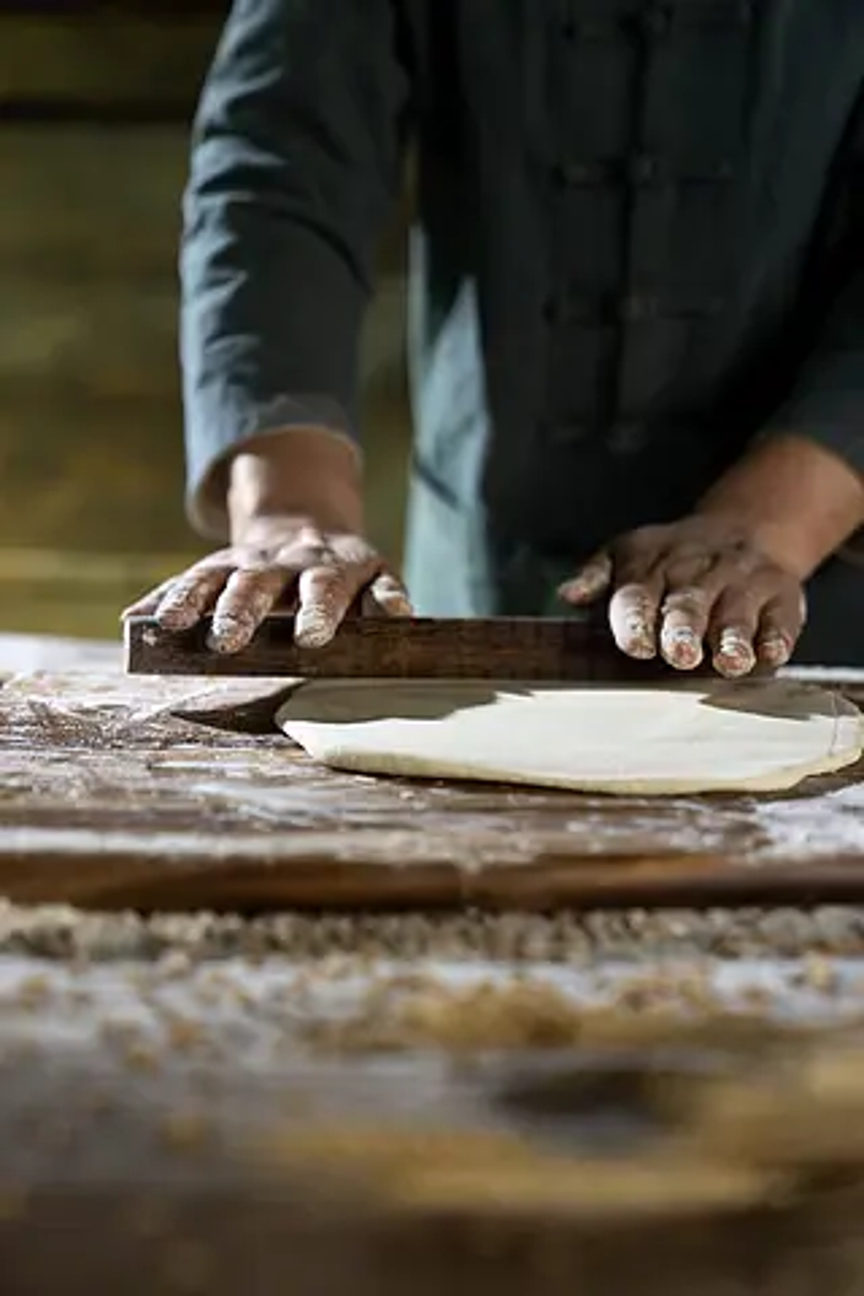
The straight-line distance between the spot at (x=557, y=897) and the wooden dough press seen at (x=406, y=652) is 12.6 inches.
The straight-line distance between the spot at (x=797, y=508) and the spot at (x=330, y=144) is 14.0 inches.
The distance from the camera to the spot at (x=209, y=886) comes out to 34.8 inches.
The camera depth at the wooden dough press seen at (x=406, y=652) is 46.7 inches.
